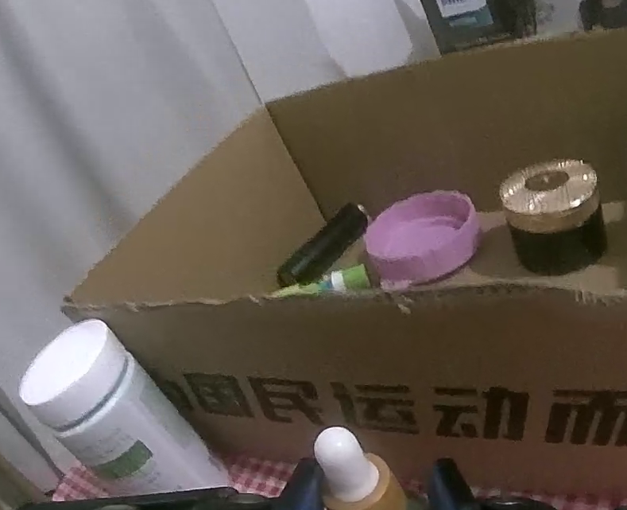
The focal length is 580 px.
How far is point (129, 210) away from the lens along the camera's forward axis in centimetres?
130.4

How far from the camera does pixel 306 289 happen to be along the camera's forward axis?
36.6 cm

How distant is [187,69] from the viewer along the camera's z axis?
4.364 feet

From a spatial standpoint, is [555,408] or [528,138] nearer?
[555,408]

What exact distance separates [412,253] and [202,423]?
0.538 ft

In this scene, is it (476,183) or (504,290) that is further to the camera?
(476,183)

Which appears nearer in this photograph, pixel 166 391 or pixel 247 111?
pixel 166 391

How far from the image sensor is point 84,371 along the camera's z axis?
0.220 m

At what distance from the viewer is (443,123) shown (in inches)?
14.01

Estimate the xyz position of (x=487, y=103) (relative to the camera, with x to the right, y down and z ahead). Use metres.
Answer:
(0.100, -0.091, 0.335)

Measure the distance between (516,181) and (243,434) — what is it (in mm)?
196

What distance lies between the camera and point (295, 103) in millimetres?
394

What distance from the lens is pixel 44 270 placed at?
115.9cm

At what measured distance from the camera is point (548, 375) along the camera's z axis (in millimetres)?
160

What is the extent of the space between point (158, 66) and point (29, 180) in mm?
391

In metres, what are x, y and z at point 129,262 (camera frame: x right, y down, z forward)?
(-0.096, 0.003, 0.301)

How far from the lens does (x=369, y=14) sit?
1575 mm

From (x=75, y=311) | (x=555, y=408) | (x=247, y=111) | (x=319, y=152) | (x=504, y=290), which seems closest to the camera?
(x=504, y=290)

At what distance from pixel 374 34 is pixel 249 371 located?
1526mm

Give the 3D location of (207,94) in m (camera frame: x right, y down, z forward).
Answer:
(-0.253, -0.381, 1.364)

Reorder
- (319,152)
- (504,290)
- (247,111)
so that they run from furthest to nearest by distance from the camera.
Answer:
(247,111) > (319,152) > (504,290)

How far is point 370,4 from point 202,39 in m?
0.514
